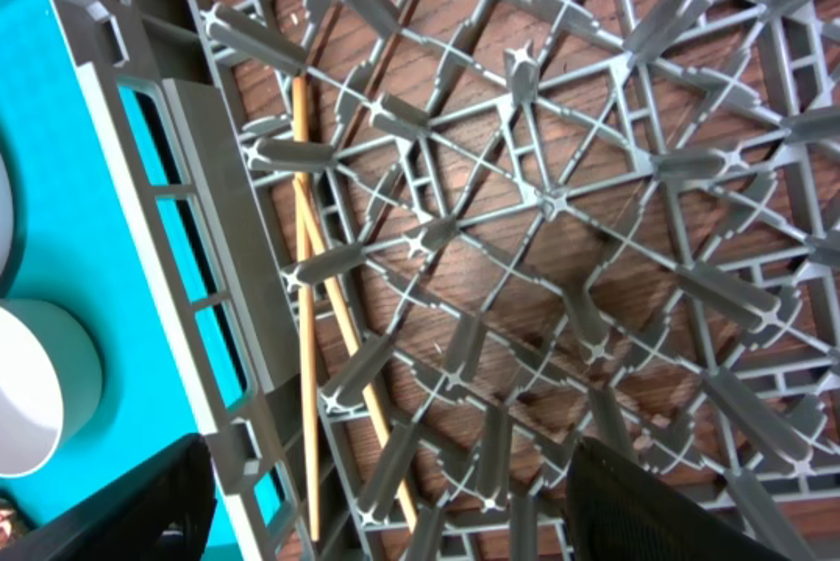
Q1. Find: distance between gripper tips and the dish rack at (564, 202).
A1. ~0.192 m

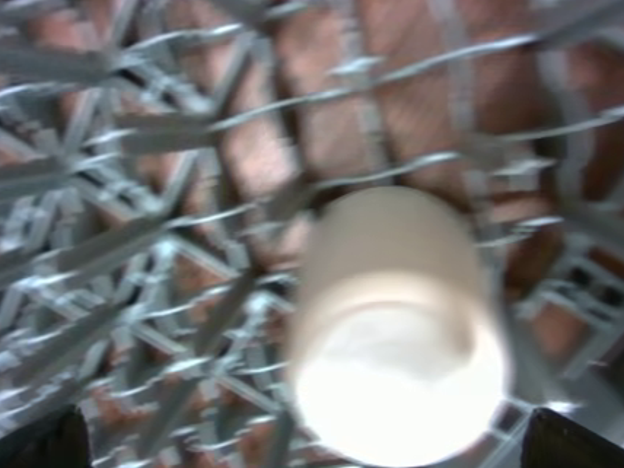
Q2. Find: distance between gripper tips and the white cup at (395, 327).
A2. ~0.054 m

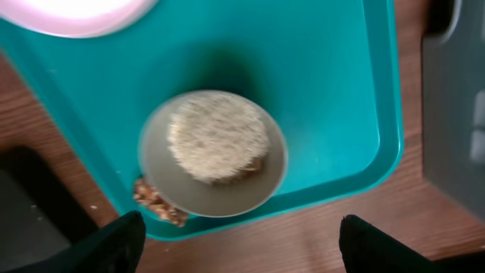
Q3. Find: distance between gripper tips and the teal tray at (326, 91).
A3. ~0.170 m

